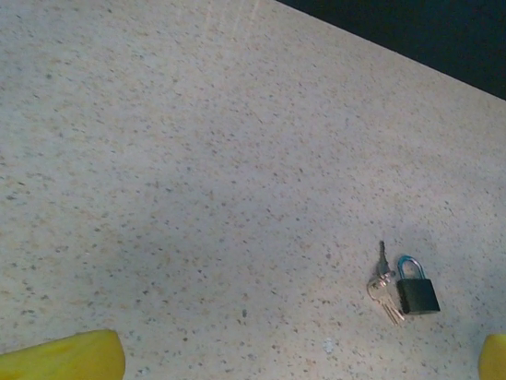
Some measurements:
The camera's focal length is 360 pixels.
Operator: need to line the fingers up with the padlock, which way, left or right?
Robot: Right.
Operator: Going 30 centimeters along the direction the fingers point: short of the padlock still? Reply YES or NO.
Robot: NO.
